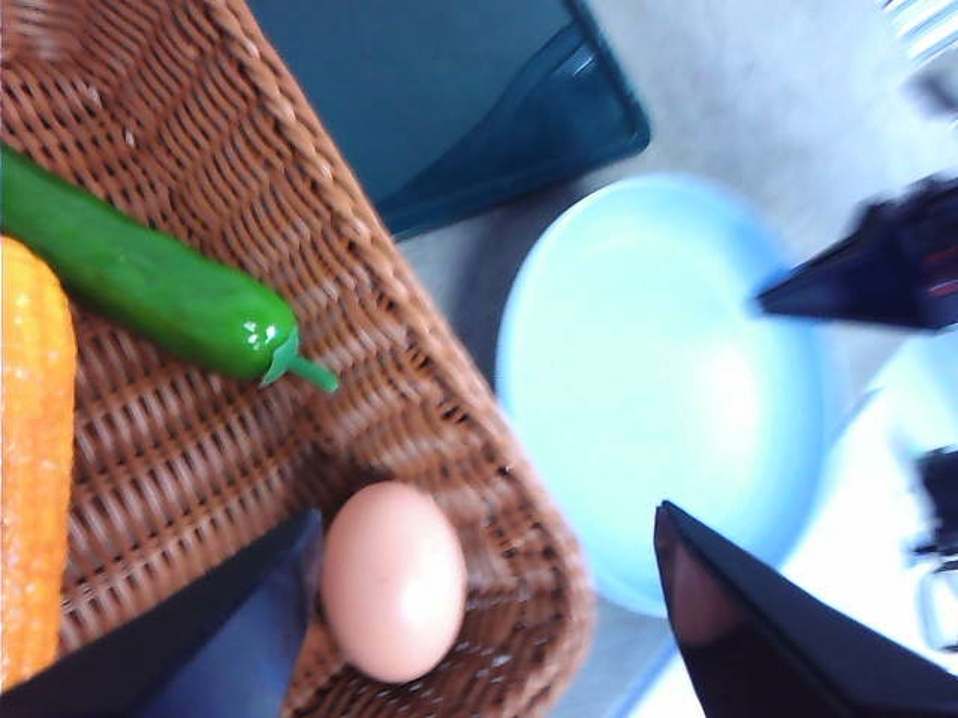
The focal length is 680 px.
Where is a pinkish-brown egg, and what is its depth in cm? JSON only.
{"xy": [392, 582], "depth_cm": 20.3}
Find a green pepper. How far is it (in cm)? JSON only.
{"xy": [150, 284], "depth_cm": 19.9}
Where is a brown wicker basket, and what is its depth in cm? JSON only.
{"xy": [196, 448], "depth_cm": 22.3}
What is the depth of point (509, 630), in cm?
22.3
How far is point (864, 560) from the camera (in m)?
0.414
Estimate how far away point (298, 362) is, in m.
0.217
